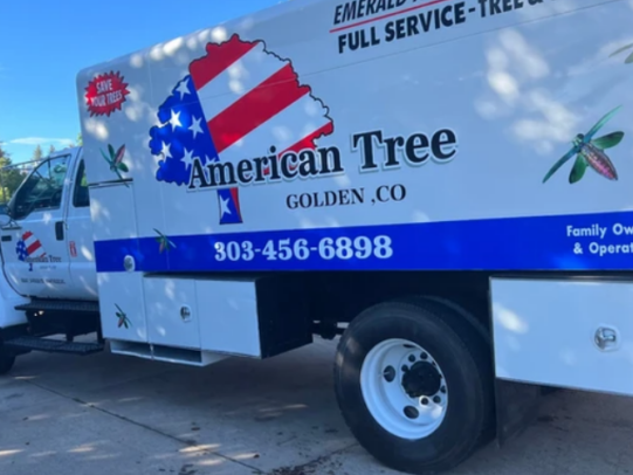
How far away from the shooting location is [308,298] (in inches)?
221

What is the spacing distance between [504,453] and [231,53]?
3.49 metres

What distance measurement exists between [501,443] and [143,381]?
14.7 ft

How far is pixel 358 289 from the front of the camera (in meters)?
5.28

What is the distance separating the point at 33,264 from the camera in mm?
7380

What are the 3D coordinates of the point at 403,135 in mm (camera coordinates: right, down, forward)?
(547, -646, 4299)

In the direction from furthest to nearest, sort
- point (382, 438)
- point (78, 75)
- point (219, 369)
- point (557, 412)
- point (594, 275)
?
point (219, 369) → point (78, 75) → point (557, 412) → point (382, 438) → point (594, 275)

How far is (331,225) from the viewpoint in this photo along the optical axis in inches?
184

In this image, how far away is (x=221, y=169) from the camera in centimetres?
531

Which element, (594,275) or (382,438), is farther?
(382,438)

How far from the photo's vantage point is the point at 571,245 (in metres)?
3.67

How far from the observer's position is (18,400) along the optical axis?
6.91m

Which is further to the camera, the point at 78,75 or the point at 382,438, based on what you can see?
the point at 78,75

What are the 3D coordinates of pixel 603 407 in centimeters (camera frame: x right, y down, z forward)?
(231, 137, 541)

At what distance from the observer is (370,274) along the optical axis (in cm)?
509

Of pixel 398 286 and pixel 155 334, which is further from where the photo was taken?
pixel 155 334

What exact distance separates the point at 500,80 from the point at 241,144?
81.2 inches

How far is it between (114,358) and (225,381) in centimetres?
237

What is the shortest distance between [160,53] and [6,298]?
3.66 m

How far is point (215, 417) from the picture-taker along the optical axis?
5.91 metres

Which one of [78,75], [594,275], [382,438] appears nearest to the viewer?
[594,275]

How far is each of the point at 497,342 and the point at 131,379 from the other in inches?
191

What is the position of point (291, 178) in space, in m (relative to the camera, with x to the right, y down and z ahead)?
(-0.18, -0.42, 4.88)
